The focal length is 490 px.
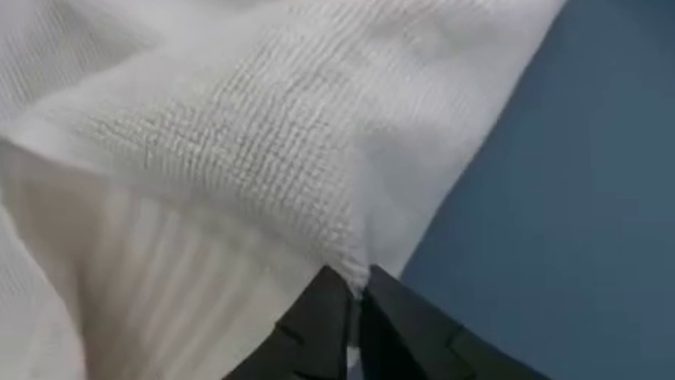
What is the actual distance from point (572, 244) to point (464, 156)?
1.64 inches

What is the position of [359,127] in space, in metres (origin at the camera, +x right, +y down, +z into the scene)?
(0.005, -0.015, 0.122)

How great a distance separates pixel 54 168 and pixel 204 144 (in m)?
0.05

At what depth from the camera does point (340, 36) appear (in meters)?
0.13

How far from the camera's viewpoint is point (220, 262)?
0.426ft

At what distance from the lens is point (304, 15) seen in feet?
0.43

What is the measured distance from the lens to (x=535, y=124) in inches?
5.91

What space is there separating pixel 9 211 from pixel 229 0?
0.310ft

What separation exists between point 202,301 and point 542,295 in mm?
96

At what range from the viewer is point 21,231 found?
5.52 inches

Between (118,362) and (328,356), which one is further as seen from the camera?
(118,362)

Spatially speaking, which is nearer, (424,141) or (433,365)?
(433,365)

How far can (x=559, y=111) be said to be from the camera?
0.494 feet

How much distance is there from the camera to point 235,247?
0.425 feet

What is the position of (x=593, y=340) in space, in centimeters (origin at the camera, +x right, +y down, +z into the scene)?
(7.2, 4.3, 14.0)

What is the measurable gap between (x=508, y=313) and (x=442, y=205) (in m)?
0.04

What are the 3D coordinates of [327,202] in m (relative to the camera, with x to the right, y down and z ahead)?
(-0.003, 0.003, 0.114)

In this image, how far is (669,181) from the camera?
0.15 m

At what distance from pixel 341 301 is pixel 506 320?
77 millimetres

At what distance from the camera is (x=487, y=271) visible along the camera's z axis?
0.14 m

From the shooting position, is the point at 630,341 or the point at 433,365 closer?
the point at 433,365
